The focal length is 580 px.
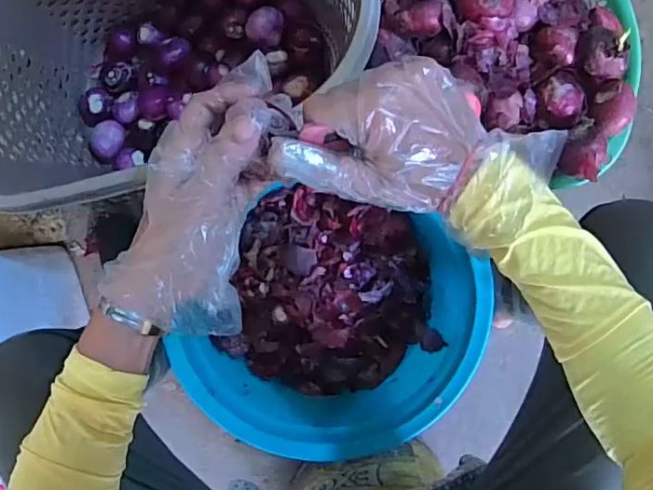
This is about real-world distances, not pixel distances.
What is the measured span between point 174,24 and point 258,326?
17.59 inches

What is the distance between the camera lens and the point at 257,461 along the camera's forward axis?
86.8 centimetres

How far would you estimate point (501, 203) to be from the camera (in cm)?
32.7

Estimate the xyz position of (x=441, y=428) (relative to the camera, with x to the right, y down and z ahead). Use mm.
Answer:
(187, 290, 869)

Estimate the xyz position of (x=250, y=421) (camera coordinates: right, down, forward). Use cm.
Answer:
(-8.9, 22.2, 69.5)

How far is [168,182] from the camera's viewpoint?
0.330 m

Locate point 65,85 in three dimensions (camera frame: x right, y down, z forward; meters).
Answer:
(-0.387, -0.234, 0.774)

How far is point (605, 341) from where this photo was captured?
0.317 m

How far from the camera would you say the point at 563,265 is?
1.068 feet

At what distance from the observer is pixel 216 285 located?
1.086 ft

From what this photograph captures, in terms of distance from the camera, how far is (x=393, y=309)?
2.559ft

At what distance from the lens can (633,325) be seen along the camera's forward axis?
1.030 ft

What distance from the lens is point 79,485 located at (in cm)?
32.4
